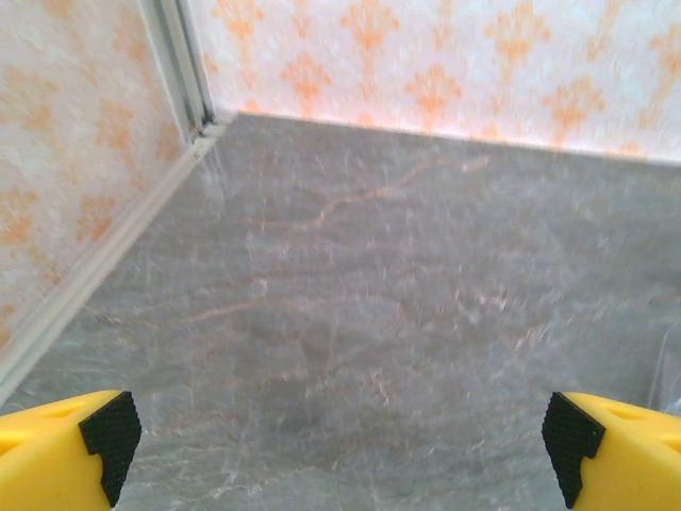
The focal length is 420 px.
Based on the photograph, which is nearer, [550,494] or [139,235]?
[550,494]

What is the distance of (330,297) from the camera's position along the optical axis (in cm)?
30.7

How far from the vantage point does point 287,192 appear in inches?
15.45

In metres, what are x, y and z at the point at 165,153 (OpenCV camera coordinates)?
(-0.205, -0.124, 0.502)

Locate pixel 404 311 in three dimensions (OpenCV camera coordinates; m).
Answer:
(0.049, 0.039, 0.298)

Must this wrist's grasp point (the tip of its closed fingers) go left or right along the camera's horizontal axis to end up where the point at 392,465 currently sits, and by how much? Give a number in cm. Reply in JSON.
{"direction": "right", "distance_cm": 3.0}

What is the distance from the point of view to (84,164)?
389 millimetres

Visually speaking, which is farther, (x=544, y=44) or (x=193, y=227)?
(x=544, y=44)

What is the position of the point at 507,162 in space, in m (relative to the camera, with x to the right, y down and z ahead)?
(0.172, -0.094, 0.417)

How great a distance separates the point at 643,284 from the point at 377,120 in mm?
311

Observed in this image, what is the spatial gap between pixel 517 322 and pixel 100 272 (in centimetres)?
31.8

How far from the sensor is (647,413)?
0.255 feet

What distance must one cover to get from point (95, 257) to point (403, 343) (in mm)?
271

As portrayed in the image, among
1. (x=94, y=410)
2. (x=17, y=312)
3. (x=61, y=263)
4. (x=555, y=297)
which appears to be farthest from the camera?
(x=61, y=263)

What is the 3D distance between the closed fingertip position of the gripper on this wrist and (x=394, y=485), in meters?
0.16

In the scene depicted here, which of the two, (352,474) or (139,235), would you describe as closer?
(352,474)

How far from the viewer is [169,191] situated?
15.76 inches

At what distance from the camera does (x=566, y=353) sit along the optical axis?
27.1cm

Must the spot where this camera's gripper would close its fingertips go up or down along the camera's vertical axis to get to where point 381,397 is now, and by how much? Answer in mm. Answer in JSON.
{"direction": "down", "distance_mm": 51}

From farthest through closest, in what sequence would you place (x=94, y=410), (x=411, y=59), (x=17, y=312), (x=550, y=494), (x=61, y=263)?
(x=411, y=59), (x=61, y=263), (x=17, y=312), (x=550, y=494), (x=94, y=410)

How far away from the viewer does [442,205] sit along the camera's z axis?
1.227ft

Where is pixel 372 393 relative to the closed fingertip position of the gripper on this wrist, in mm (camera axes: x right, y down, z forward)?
(22, 49, 163)

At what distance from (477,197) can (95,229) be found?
0.37 m

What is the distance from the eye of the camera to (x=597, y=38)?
0.38 meters

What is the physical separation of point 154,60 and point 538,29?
0.40 meters

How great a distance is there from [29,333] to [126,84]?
10.44 inches

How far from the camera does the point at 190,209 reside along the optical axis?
0.38 metres
